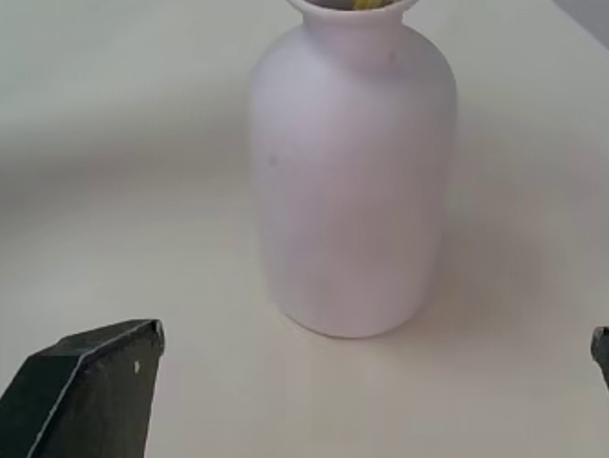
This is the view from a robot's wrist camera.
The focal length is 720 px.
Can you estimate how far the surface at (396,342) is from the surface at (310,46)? 132 mm
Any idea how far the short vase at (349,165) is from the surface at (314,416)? 102 mm
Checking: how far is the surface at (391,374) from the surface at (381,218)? 73 mm
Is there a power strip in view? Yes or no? no
